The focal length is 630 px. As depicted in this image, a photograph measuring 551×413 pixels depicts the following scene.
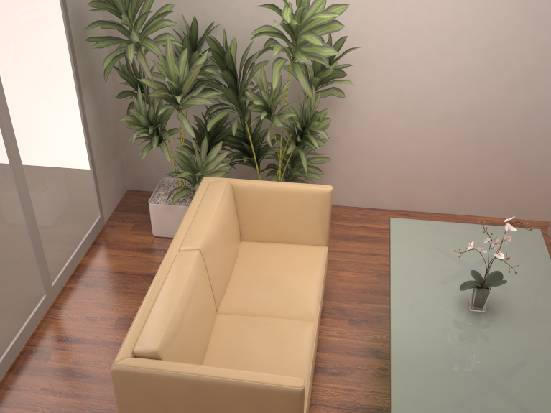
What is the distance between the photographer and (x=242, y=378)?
268 cm

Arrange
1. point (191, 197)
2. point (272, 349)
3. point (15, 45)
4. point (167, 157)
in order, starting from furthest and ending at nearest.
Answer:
point (191, 197), point (167, 157), point (15, 45), point (272, 349)

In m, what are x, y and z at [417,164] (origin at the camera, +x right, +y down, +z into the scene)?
(1.12, -0.33, 5.16)

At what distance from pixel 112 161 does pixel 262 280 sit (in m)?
2.06

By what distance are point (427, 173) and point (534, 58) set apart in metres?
1.12

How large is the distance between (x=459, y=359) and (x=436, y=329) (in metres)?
0.23

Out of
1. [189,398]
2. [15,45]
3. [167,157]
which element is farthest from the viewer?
[167,157]

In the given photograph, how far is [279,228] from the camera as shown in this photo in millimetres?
4227

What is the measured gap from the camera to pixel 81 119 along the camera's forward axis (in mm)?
4602

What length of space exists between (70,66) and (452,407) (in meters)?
3.27

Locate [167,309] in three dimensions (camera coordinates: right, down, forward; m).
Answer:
(-0.52, 0.50, 3.00)

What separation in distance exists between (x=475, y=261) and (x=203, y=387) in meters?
1.93

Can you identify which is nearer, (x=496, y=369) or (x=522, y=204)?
(x=496, y=369)

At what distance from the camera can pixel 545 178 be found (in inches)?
200

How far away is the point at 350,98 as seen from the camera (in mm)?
4956

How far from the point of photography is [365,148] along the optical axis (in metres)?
5.15

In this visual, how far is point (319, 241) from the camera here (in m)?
4.23

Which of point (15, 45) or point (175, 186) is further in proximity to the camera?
point (175, 186)

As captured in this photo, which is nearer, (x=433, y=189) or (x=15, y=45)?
(x=15, y=45)

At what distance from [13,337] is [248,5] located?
9.26 feet

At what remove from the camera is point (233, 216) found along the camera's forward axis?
4.06 m

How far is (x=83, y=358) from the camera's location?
3855 mm

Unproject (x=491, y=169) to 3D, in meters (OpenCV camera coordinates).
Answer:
(1.68, -0.28, 5.10)
